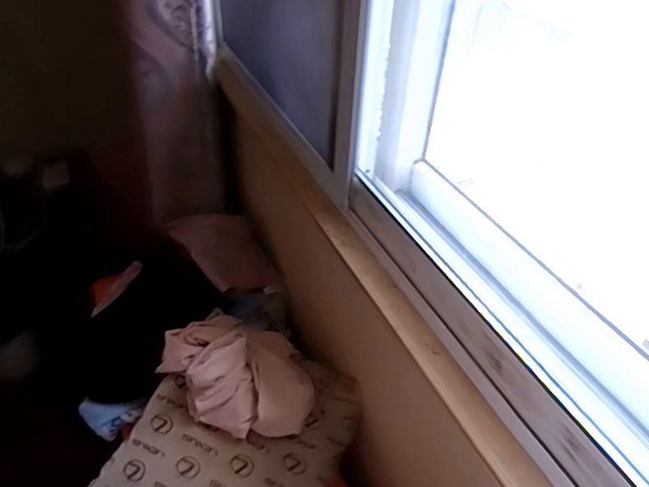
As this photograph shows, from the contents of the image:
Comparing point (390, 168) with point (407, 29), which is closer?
point (407, 29)

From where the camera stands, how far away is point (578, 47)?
3.022ft

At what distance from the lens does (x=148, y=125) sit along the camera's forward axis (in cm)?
149.8

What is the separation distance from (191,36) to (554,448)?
50.82 inches

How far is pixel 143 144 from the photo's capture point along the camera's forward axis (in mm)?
1558

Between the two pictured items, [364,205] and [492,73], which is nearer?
[364,205]

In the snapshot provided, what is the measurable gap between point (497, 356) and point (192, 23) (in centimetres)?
116.7

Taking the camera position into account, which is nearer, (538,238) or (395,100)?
(395,100)

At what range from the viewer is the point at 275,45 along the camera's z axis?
128.6 centimetres

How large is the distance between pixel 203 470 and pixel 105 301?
65.1 cm

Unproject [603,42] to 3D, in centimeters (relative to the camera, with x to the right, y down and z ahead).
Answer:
(53.3, -38.3, 89.9)

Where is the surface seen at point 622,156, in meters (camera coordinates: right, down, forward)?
(0.611, -0.177, 0.962)

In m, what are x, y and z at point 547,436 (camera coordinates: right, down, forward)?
(0.254, 0.220, 0.542)

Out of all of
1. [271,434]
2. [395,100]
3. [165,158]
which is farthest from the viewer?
[165,158]

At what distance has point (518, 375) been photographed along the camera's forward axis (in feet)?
1.93

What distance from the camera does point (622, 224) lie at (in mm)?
1003

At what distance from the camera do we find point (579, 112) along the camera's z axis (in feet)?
3.19

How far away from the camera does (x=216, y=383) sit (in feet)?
3.30

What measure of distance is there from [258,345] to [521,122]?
2.501 ft

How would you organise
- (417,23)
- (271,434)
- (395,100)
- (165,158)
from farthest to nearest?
(165,158) > (271,434) > (395,100) > (417,23)

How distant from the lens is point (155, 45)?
4.348 ft

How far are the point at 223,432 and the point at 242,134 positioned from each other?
80.3cm

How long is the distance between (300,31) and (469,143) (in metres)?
0.49
